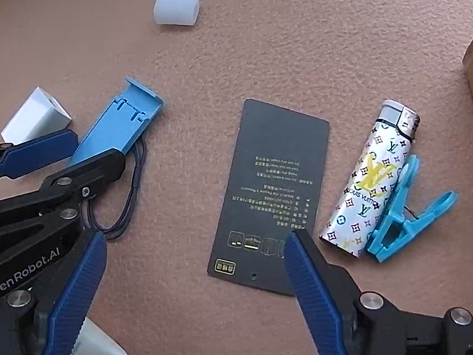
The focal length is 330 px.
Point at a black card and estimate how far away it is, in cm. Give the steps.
Location: (270, 197)
Edge pixels: (225, 187), (318, 208)
Size in the image = √((318 - 225)² + (208 - 187)²) = 95 px
Actual size ≈ 5.0 cm
Depth = focal length × actual size / size in the image = 330 × 5.0 / 95 = 17.4 cm
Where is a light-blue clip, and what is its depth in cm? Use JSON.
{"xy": [404, 225], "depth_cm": 12.6}
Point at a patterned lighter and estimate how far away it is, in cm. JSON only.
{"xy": [374, 181], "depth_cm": 14.0}
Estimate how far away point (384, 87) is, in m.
0.162
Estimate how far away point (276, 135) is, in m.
0.174
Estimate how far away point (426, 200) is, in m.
0.136
